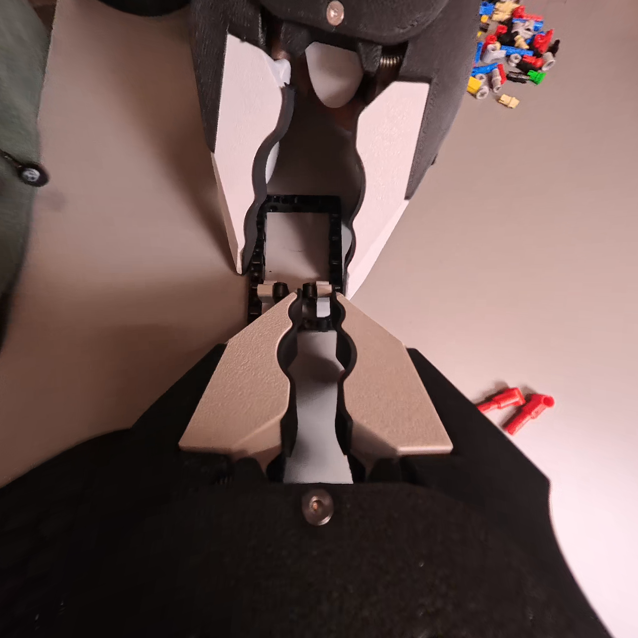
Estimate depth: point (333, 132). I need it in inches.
Approximately 7.6 in.
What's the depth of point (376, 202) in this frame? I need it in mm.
Approximately 123 mm.
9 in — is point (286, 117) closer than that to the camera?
Yes.
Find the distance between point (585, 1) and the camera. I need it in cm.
Approximately 22.1 cm.
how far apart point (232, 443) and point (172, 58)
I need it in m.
Approximately 0.279 m.
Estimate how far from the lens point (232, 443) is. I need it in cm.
Approximately 6.4 cm.
